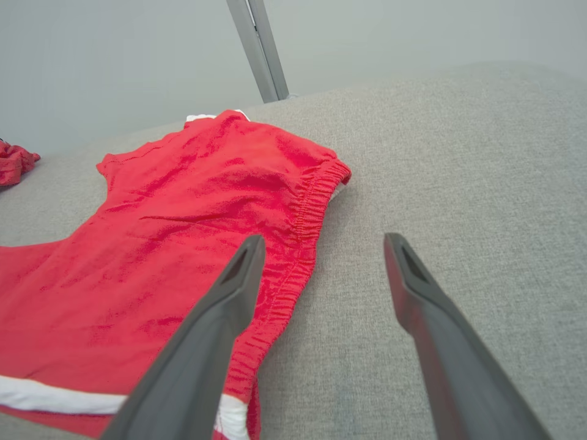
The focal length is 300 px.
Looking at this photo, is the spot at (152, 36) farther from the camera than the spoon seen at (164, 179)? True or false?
I can't spot any spoon.
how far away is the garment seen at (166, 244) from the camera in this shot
It's about 22.5 centimetres away.
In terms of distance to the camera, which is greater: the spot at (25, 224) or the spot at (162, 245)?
The spot at (25, 224) sits farther back.
